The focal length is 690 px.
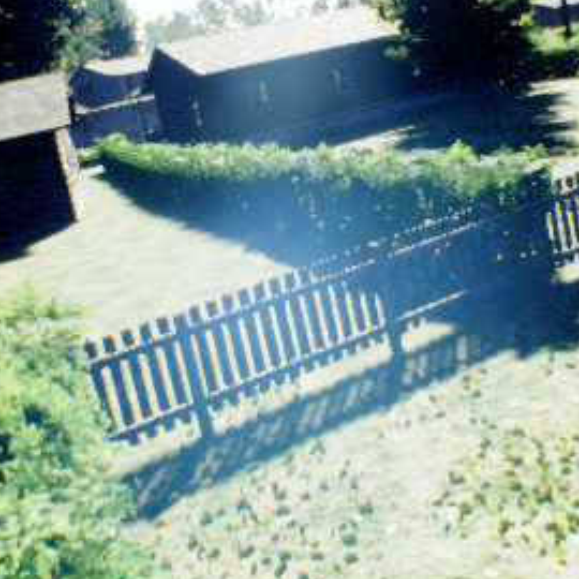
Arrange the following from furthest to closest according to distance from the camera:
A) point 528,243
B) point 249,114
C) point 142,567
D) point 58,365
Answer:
1. point 249,114
2. point 528,243
3. point 58,365
4. point 142,567

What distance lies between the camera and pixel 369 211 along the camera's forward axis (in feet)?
39.4

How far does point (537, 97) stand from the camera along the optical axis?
104 ft

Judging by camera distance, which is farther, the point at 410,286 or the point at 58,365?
the point at 410,286

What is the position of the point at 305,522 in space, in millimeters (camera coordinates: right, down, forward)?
(125, 1839, 6104)

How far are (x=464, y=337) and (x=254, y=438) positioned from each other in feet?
9.68

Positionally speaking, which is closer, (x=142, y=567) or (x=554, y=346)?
(x=142, y=567)

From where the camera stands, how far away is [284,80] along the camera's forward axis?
33.9 meters

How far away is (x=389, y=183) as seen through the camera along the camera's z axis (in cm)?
1119

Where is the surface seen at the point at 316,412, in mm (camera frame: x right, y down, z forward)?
(282, 1253, 7785)

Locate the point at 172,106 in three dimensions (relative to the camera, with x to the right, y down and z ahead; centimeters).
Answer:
(-679, -1074, 3843)

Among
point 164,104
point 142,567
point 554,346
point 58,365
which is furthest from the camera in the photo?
point 164,104

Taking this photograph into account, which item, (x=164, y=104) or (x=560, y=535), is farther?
(x=164, y=104)

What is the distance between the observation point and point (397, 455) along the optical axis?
670cm

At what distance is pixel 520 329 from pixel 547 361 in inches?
35.4

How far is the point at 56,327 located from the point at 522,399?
4.51 metres

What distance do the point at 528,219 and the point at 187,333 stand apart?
493cm

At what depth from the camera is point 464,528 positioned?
560cm

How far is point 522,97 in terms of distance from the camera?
33.3 meters

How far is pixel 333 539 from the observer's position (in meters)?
5.83

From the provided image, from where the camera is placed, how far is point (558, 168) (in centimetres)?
1647

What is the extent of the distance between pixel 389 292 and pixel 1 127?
19.6 m

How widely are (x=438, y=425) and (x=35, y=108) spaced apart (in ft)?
73.1
